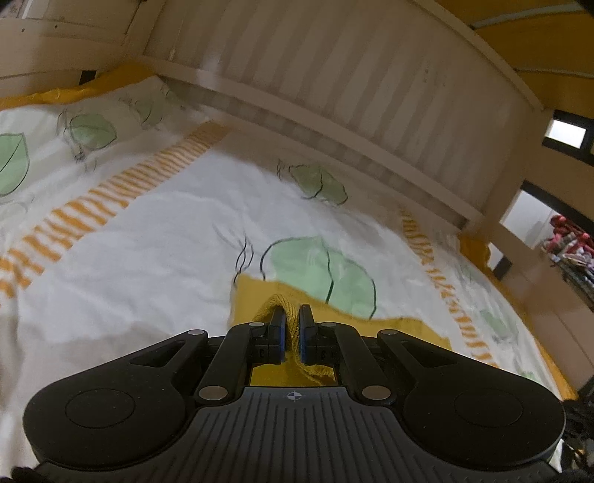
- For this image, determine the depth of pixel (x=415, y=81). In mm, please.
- Looks like 926 mm.
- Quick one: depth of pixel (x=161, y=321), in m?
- Approximately 0.27 m.
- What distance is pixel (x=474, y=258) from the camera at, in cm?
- Somewhere near 107 cm.
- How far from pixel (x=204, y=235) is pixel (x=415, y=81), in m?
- About 1.06 m, straight-line.
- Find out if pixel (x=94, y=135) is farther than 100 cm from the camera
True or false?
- false
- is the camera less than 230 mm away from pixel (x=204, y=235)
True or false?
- false
